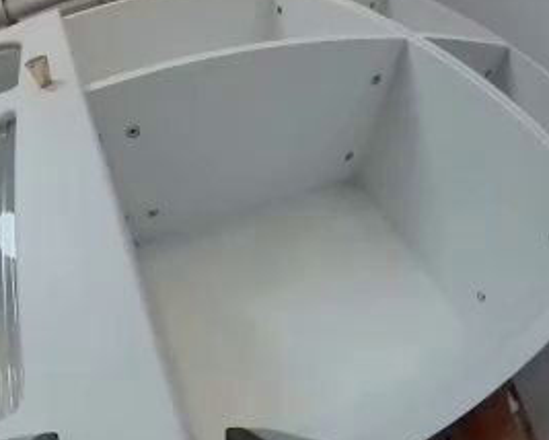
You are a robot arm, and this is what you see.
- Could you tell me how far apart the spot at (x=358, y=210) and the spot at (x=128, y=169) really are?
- Approximately 35.3 cm.
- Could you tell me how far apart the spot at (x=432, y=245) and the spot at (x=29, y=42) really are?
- Approximately 58.3 cm.
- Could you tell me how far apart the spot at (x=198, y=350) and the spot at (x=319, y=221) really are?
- Approximately 26.4 cm.
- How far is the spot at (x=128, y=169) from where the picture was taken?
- 31.5 cm, roughly.
